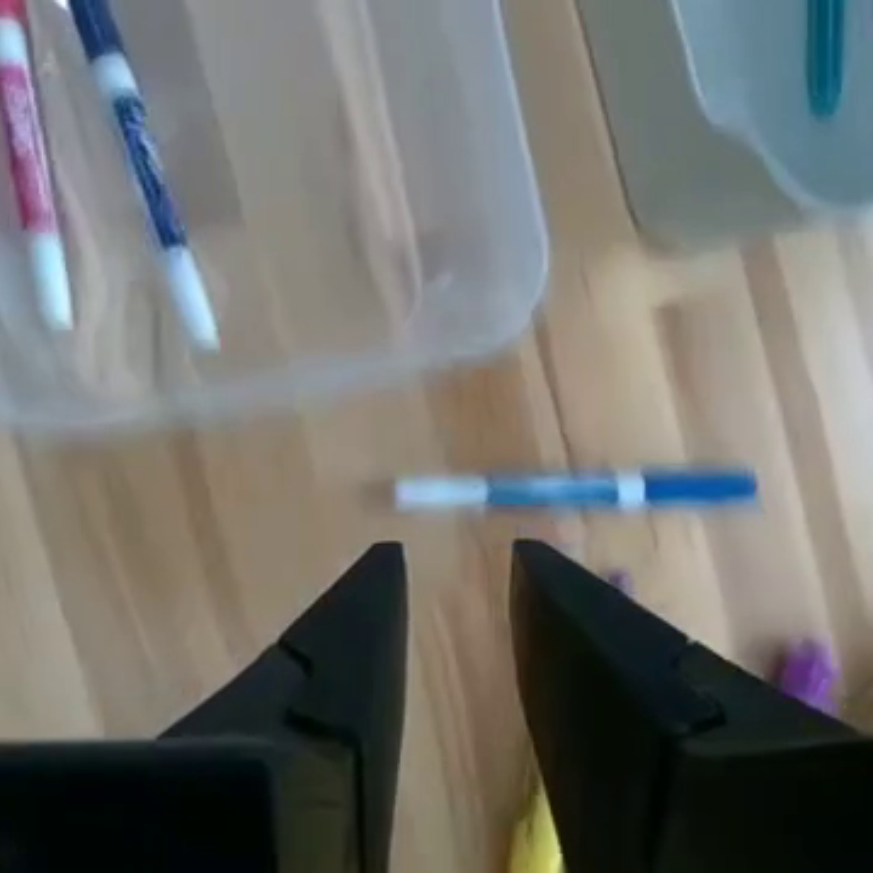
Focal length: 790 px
Measuring sideways from the red marker located at (x=6, y=37), which edge of the frame, left or right, could a ruler reach only in the longest distance? right
Which sideways nudge to the red marker located at (x=6, y=37) is the risky one with the blue marker located at (x=648, y=488) nearby, right or left from the camera's view? right
Scanning this photo from top to bottom, which of the red marker located at (x=6, y=37) or the blue marker located at (x=648, y=488) do you reach last? the blue marker
Would the blue marker located at (x=648, y=488) sit on the right once the photo is rotated through 180 degrees? no
